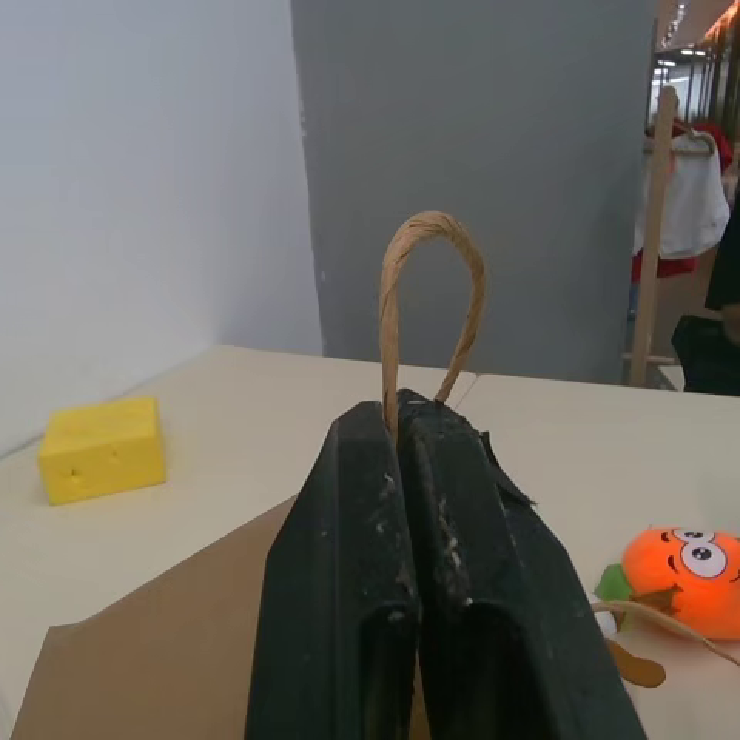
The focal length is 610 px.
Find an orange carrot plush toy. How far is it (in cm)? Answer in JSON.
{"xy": [734, 586], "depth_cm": 30.1}
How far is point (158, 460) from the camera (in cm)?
52.1
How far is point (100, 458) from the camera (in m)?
0.509
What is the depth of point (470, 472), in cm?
7.0
